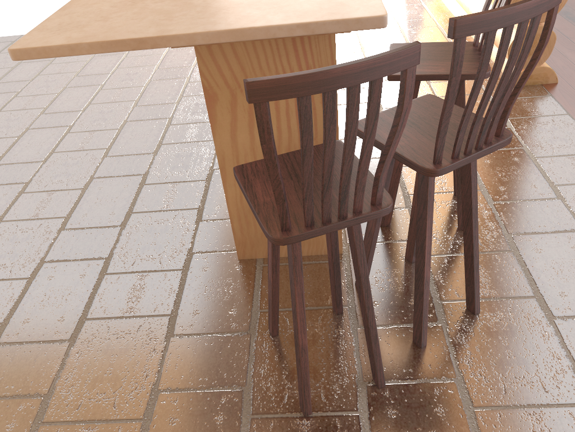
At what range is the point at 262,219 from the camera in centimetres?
141

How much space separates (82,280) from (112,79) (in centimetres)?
282

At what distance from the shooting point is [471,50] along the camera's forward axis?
2.25 meters

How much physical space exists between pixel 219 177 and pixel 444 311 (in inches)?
65.4

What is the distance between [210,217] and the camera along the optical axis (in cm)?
287

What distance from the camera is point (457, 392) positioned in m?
1.87

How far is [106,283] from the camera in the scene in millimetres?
2514

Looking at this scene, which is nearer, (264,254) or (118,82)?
(264,254)

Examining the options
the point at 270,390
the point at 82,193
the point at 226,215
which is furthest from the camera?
the point at 82,193

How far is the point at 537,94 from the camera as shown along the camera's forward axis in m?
3.70

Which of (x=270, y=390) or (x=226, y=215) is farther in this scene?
(x=226, y=215)

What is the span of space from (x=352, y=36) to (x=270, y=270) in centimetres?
386

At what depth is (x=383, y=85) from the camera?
13.4ft

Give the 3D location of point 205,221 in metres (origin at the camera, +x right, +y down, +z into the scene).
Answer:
(-0.47, 0.03, 2.85)

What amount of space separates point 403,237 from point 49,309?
5.89 feet

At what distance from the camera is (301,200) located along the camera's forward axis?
1467 mm

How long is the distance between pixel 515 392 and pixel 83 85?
14.4 feet

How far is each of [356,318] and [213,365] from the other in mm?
646

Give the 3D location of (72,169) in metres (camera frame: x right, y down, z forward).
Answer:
(-1.50, -0.33, 3.47)

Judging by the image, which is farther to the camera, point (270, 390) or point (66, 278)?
point (66, 278)

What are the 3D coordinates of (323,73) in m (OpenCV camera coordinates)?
(0.07, -0.29, 1.03)

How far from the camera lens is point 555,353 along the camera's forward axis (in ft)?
6.43

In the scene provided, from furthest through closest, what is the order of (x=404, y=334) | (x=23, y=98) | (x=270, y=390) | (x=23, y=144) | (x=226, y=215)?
(x=23, y=98)
(x=23, y=144)
(x=226, y=215)
(x=404, y=334)
(x=270, y=390)
